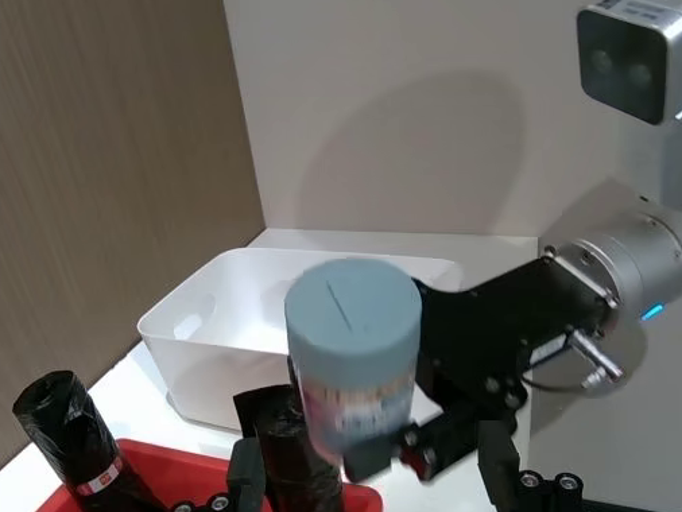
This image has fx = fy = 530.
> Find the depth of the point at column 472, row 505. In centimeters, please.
approximately 42.6 cm
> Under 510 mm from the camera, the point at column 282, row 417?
yes
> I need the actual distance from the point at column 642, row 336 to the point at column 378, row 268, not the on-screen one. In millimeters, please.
approximately 898 mm
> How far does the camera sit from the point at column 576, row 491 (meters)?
approximately 0.146 m
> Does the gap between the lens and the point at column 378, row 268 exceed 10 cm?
yes
